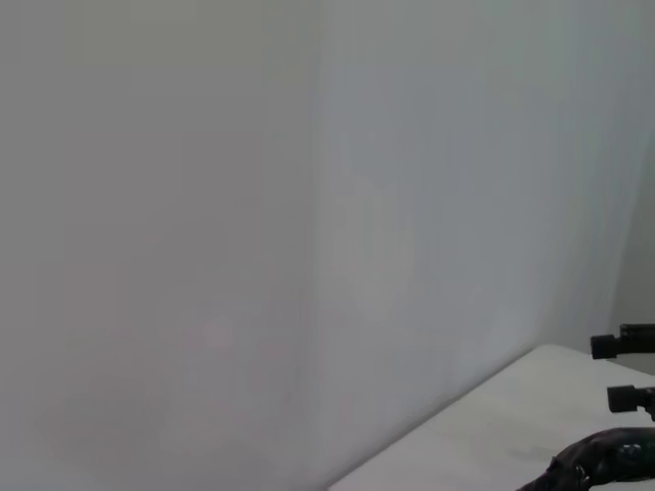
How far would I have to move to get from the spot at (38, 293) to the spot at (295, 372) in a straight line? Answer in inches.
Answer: Around 8.6 in.
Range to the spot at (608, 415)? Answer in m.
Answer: Around 0.677 m.
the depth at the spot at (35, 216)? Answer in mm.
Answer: Around 301 mm.
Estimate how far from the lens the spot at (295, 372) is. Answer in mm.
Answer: Around 480 mm.
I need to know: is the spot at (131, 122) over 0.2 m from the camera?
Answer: Yes.
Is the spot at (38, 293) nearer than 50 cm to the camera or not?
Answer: Yes.
